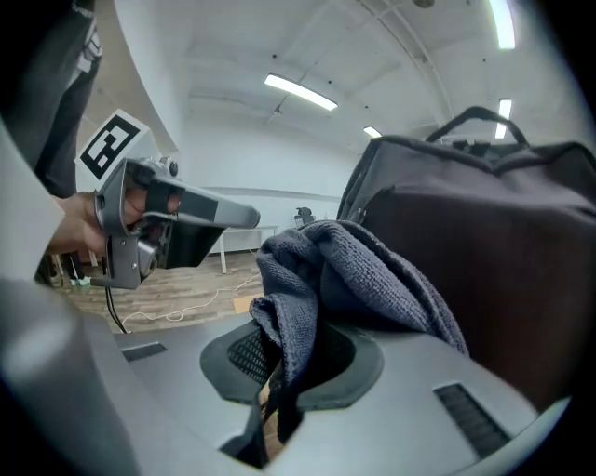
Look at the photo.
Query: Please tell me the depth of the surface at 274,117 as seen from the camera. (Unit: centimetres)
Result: Looks like 267.8 cm.
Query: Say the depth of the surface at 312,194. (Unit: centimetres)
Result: The depth is 375.8 cm.
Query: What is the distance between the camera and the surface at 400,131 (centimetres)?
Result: 277.2 cm, roughly.
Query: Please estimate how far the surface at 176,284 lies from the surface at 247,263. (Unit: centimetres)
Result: Just about 129.8 cm.
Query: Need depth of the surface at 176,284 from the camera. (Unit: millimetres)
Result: Approximately 1611 mm.
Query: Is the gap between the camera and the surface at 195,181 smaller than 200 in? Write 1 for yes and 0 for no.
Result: 1
